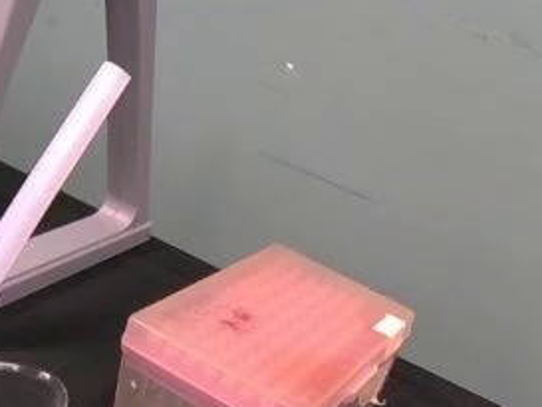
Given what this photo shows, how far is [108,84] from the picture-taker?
0.182 m

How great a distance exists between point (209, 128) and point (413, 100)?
0.673 ft

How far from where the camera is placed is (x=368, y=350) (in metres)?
0.327

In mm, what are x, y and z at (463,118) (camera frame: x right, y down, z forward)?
(164, -73, 659)

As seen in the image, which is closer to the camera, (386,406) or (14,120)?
(386,406)

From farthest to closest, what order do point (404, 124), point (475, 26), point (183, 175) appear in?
point (183, 175) → point (404, 124) → point (475, 26)

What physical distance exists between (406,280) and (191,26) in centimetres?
30.6

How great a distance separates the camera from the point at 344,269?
744 mm

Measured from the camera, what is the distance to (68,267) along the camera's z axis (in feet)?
1.373

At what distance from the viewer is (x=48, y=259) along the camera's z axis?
40.7 centimetres

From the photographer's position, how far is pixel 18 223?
17.5cm

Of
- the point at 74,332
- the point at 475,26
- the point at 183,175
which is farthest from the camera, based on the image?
the point at 183,175

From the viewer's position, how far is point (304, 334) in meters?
0.328

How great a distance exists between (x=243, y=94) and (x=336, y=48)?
10.3cm

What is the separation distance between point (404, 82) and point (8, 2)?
415 mm

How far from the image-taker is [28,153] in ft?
2.861

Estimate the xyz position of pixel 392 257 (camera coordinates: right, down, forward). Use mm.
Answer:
(113, 50, 720)

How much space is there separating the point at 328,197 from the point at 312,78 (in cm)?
10.9

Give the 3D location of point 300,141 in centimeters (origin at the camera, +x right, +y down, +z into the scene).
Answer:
(2.9, -5.6, 73.3)

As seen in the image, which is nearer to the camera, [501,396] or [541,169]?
[541,169]

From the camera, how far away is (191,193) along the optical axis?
2.627ft

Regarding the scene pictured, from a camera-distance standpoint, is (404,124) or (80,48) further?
(80,48)

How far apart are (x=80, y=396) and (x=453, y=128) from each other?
0.428 m
